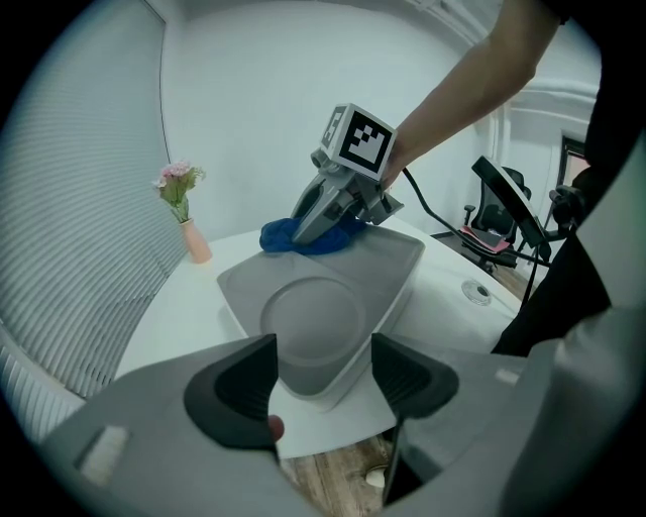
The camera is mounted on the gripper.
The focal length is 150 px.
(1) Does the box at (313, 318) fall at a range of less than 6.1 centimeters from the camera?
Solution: no
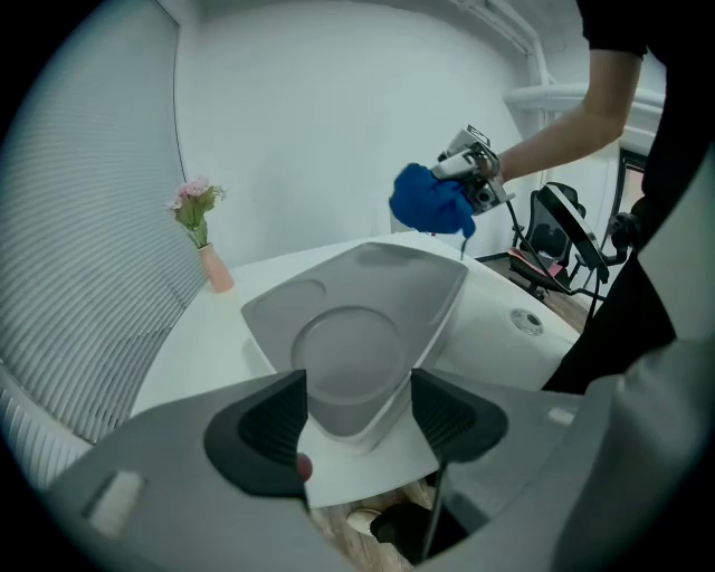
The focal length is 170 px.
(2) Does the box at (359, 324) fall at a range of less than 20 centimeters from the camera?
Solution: yes
